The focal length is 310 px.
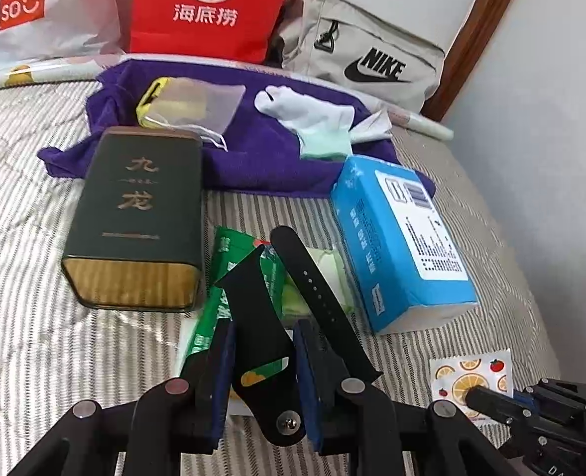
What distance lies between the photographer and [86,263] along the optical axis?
130 millimetres

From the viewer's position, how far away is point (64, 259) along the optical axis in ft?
0.407

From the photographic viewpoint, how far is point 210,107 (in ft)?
0.933

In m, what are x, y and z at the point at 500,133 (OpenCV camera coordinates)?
(0.491, -0.247, 0.565)

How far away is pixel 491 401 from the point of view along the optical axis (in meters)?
0.153

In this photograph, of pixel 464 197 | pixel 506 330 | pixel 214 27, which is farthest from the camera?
pixel 464 197

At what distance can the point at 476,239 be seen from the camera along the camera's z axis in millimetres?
401

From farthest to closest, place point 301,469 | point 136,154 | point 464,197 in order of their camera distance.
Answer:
point 464,197 > point 136,154 > point 301,469

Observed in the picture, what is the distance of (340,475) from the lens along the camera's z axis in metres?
0.159

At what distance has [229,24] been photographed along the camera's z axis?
0.384 metres

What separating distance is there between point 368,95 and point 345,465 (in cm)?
53.2

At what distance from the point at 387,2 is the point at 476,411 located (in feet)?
2.335

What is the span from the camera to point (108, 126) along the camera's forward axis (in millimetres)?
225

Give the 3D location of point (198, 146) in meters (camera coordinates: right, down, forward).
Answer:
(-0.068, -0.068, 0.211)

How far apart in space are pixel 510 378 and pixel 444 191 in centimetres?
35.2

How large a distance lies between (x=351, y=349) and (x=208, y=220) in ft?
0.504

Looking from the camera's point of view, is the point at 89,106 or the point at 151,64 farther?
the point at 151,64

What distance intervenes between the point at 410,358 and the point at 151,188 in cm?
23.9

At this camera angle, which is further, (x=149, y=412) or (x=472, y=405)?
(x=472, y=405)

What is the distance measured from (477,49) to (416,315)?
29.21 inches

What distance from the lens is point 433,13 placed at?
1.710ft

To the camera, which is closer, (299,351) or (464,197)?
(299,351)

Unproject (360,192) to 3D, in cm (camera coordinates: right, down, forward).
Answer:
(5.9, -4.0, 26.0)
